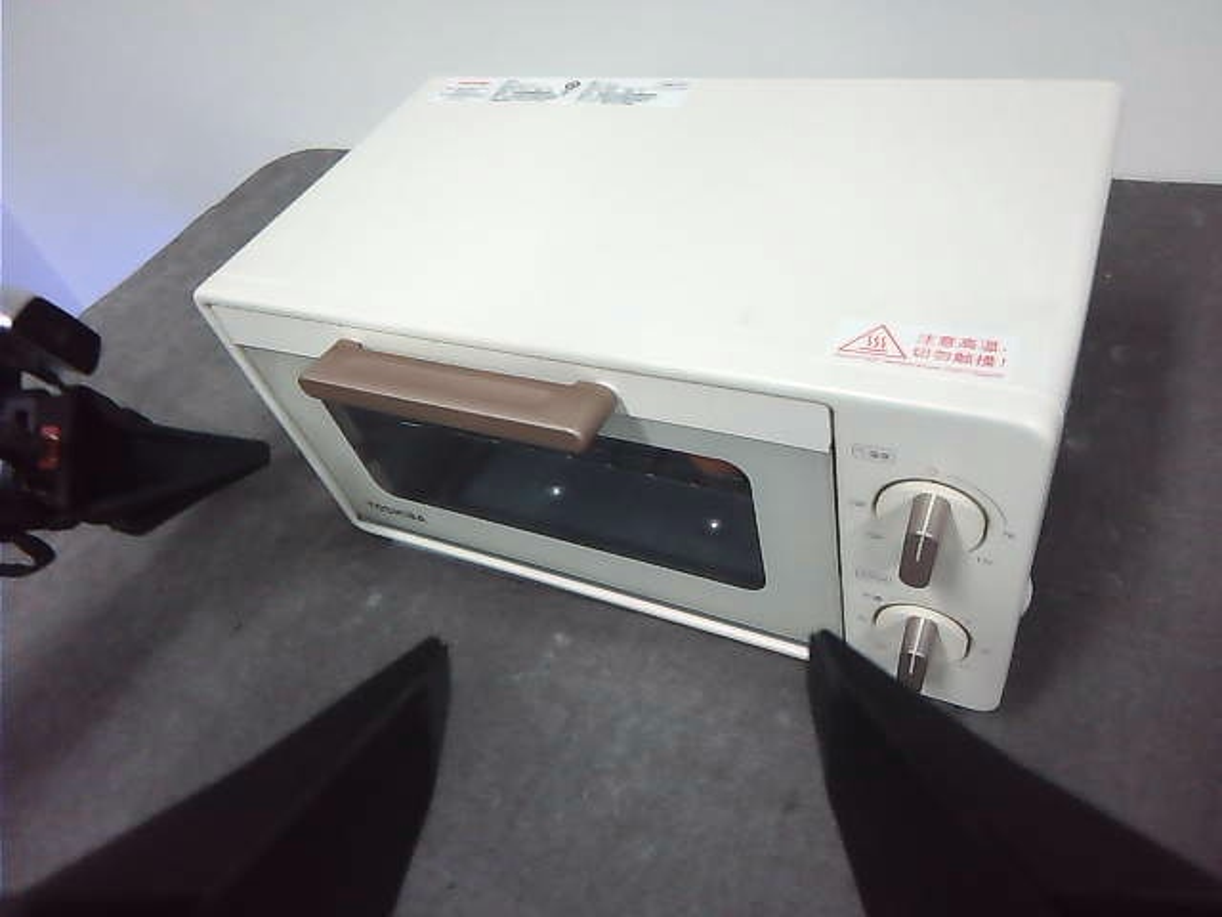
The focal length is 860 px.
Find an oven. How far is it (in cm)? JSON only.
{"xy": [667, 325], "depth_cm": 30.7}
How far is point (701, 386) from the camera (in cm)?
29.2
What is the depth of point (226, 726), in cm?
47.3
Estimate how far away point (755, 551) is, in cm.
36.4
